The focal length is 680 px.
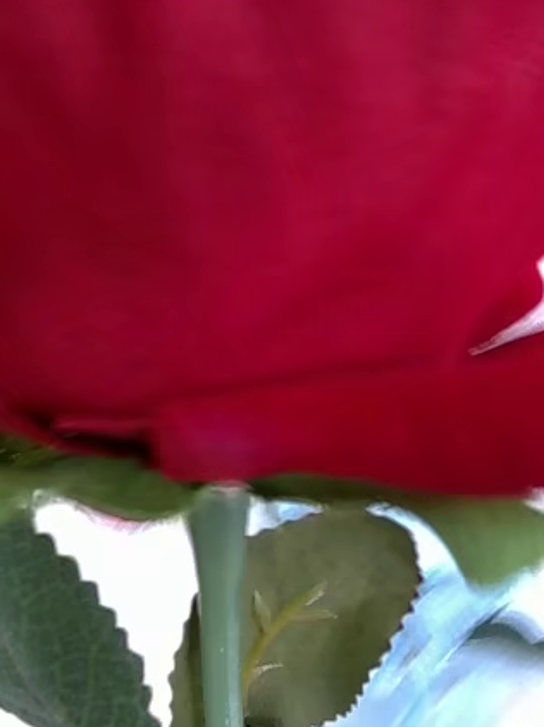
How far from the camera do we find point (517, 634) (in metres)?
0.369

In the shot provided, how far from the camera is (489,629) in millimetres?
375

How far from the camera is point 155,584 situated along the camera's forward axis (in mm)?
414

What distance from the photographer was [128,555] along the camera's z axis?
0.421m

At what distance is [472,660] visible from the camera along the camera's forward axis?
372mm

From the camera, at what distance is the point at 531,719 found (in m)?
0.437

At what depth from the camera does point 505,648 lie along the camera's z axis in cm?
36.5
